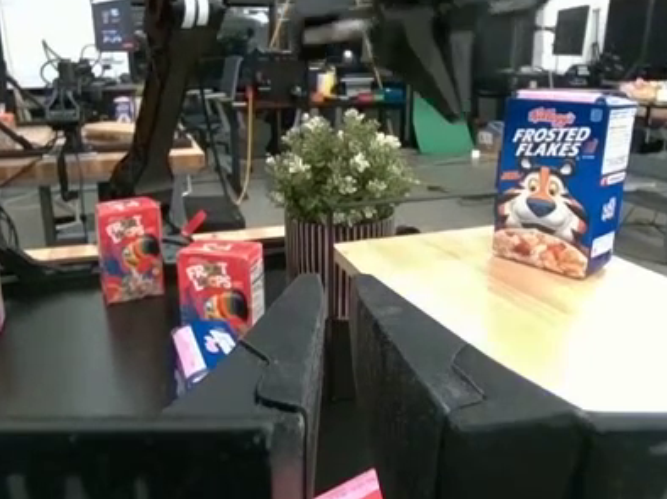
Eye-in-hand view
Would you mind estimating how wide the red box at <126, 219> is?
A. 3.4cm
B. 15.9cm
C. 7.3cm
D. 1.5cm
C.
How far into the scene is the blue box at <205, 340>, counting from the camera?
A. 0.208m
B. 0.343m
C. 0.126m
B.
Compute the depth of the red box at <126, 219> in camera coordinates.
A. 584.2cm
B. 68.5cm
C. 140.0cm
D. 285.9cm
B.
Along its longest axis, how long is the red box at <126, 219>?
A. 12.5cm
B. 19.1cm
A.
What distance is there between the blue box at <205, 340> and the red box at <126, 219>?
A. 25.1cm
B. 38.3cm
B.
